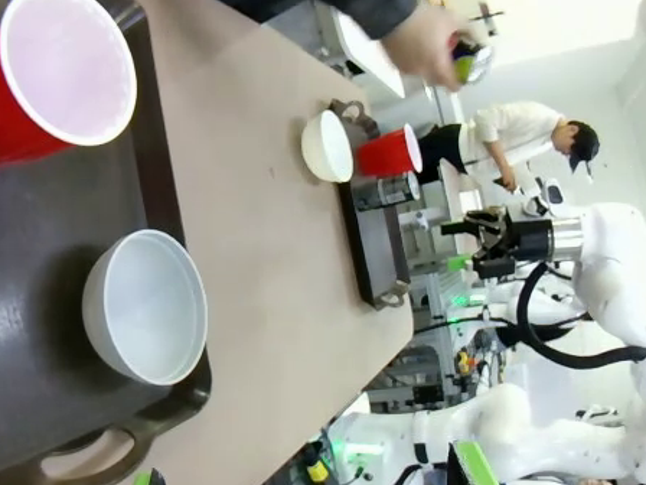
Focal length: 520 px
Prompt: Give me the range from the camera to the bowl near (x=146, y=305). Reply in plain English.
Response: It's 40.9 centimeters away.

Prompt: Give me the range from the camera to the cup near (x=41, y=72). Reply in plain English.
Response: It's 28.7 centimeters away.

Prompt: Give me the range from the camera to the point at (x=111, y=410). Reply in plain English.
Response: It's 38.0 centimeters away.

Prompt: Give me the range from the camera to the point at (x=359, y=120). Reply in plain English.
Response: It's 106.2 centimeters away.

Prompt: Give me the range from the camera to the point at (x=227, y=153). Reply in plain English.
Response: It's 63.1 centimeters away.

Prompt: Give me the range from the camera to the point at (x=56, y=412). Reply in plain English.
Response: It's 33.1 centimeters away.

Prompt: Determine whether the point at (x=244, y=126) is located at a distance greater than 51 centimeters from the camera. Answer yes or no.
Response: yes

